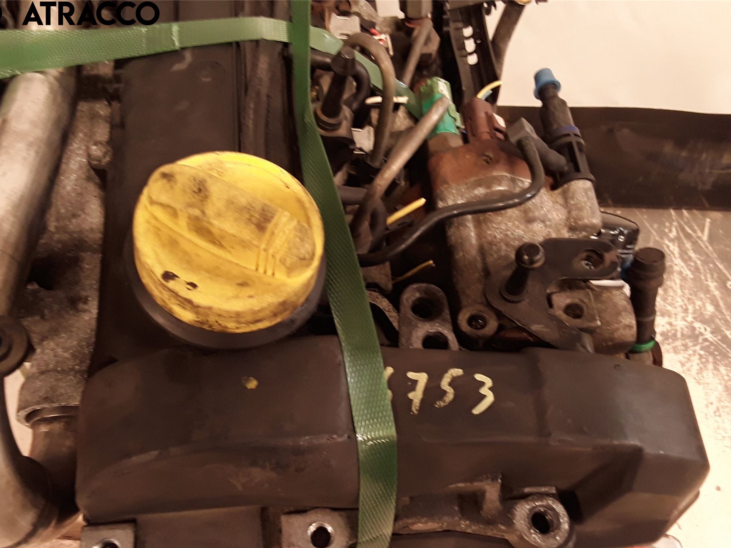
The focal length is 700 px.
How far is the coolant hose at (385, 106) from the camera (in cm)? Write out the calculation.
Edge pixels: (353, 34), (380, 165)
Real span ≈ 7.4 cm
Span in the image = √((380 − 353)² + (165 − 34)²) = 134 px
Depth = focal length × real span / span in the image = 700 × 7.4 / 134 = 38.7 cm
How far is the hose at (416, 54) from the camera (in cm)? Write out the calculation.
Edge pixels: (429, 17), (402, 83)
Real span ≈ 4.3 cm
Span in the image = √((429 − 402)² + (83 − 17)²) = 71 px
Depth = focal length × real span / span in the image = 700 × 4.3 / 71 = 42.4 cm
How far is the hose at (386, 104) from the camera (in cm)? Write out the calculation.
Edge pixels: (352, 34), (380, 166)
Real span ≈ 7.4 cm
Span in the image = √((380 − 352)² + (166 − 34)²) = 135 px
Depth = focal length × real span / span in the image = 700 × 7.4 / 135 = 38.4 cm
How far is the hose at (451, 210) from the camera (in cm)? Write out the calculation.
Edge pixels: (361, 265), (532, 143)
Real span ≈ 10.1 cm
Span in the image = √((532 − 361)² + (265 − 143)²) = 210 px
Depth = focal length × real span / span in the image = 700 × 10.1 / 210 = 33.7 cm
